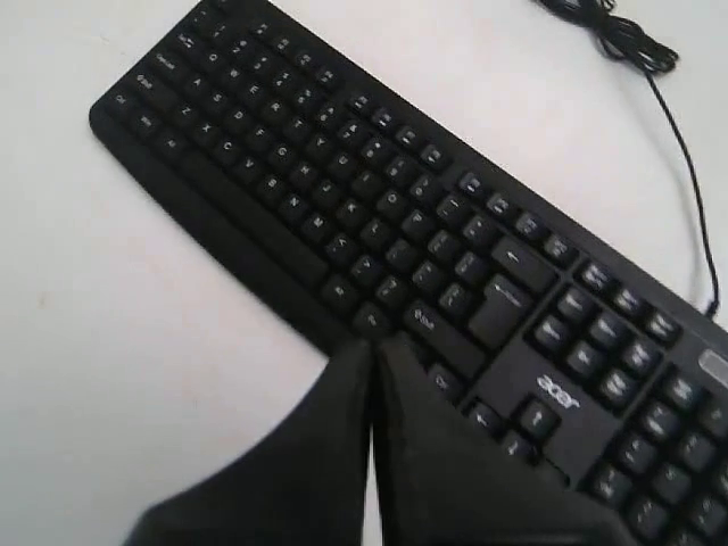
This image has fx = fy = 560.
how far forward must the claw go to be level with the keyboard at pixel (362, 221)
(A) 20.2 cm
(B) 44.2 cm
A

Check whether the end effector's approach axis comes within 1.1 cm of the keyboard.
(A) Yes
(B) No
B

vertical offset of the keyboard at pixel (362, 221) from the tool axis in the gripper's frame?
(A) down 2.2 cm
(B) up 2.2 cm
A

